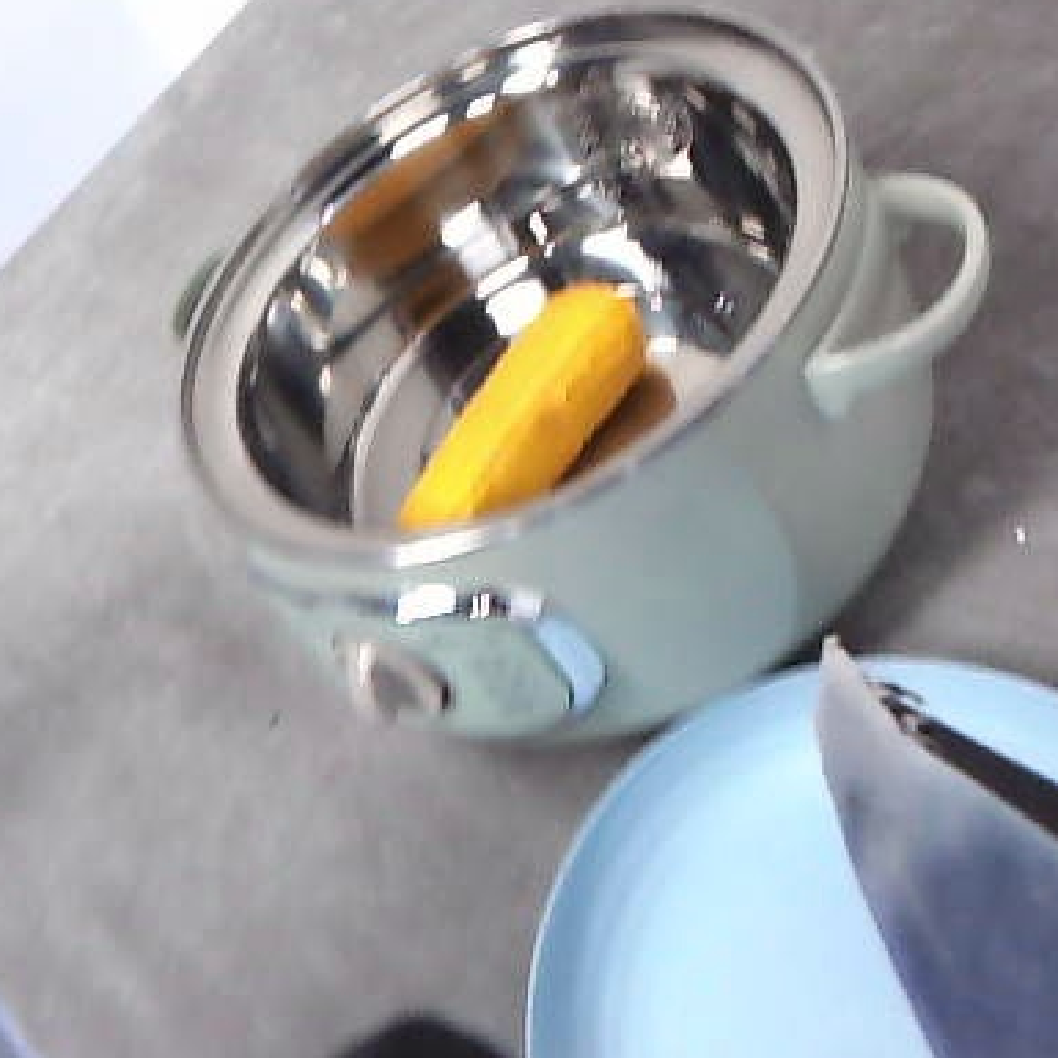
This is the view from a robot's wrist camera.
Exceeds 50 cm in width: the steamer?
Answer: No.
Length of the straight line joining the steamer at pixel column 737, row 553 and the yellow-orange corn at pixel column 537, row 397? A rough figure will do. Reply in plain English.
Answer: Measured point to point, the steamer and the yellow-orange corn are 10 cm apart.
